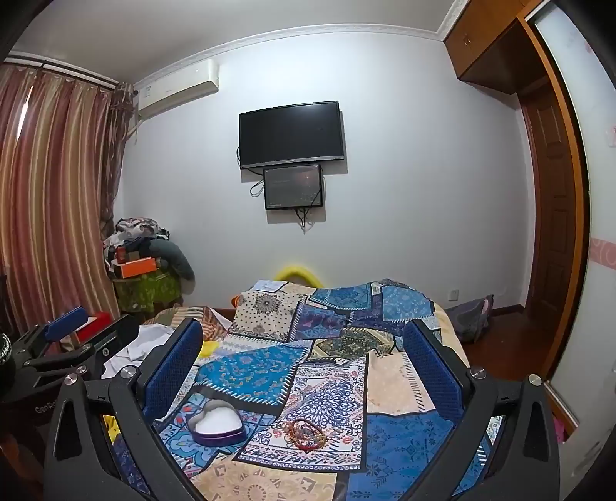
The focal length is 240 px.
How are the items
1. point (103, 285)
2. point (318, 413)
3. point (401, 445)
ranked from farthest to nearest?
point (103, 285) → point (318, 413) → point (401, 445)

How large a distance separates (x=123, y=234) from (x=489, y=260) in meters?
3.024

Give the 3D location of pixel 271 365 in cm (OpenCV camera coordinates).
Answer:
(-7.0, 26.7, 53.2)

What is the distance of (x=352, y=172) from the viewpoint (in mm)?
1545

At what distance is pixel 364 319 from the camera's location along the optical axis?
2.713ft

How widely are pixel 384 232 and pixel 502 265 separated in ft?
3.773

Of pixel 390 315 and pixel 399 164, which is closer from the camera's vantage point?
pixel 390 315

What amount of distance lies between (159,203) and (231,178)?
0.740 meters

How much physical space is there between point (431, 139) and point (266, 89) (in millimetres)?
1304

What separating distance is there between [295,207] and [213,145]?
33.35 inches

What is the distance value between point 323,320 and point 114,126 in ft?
8.134

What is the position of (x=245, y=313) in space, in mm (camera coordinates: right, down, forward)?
(-202, 217, 847)

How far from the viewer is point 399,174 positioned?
4.904 ft

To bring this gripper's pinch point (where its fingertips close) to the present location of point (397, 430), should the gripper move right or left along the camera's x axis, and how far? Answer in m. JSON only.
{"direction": "right", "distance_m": 0.147}

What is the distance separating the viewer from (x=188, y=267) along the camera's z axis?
176.9cm

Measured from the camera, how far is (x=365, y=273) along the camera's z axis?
1668 millimetres

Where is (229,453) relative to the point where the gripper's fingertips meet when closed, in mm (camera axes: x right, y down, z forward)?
(-113, 280, 139)

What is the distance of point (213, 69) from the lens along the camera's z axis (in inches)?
55.77

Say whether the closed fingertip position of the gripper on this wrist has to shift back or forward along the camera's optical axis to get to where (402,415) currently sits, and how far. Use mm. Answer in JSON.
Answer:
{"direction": "forward", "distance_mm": 176}

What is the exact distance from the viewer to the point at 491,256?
1476 mm

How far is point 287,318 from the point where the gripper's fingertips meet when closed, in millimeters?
731

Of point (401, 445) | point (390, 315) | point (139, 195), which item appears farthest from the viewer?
point (139, 195)

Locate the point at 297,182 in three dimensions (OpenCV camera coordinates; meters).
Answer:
(-0.016, -0.485, 1.543)

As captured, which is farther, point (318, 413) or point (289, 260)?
point (289, 260)

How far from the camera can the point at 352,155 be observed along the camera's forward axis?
1522mm

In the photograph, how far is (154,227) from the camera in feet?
5.346

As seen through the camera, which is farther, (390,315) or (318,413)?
(390,315)
